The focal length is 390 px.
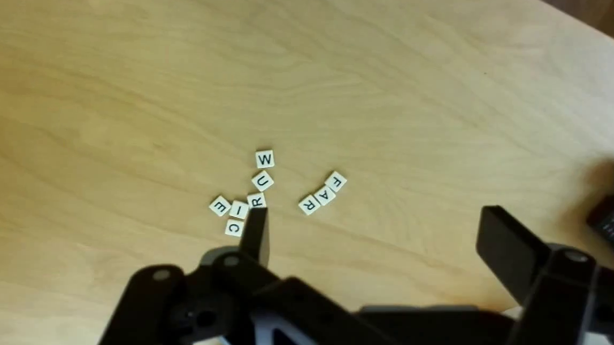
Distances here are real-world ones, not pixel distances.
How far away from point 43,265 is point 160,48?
0.931 feet

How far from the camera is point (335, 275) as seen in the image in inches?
19.45

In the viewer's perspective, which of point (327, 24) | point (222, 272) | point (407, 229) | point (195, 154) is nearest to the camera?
point (222, 272)

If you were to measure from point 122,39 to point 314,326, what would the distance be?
388 mm

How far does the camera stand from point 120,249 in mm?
450

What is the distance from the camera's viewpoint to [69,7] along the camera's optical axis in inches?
14.55

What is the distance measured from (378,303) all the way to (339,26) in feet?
1.13

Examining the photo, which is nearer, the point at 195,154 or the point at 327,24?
the point at 327,24

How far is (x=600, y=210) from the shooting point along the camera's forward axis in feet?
1.63

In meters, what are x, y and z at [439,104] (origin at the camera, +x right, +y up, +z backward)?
(0.147, 0.075, -0.438)

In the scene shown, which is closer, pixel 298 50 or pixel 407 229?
pixel 298 50

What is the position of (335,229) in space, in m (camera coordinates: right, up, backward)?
(0.034, -0.069, -0.473)

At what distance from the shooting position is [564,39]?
428 mm

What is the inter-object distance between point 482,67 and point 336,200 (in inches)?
8.54

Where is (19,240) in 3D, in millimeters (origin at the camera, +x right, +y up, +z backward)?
(-320, -75, -433)

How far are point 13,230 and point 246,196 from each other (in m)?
0.26

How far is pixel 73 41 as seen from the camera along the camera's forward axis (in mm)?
379

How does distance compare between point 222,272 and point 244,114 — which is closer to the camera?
point 222,272

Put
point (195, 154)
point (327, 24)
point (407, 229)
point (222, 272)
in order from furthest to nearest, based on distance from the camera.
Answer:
point (407, 229)
point (195, 154)
point (327, 24)
point (222, 272)

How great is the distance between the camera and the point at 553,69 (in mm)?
437

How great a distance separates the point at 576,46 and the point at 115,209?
21.16 inches

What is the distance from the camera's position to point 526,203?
0.49m

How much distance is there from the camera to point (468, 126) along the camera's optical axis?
1.474 ft
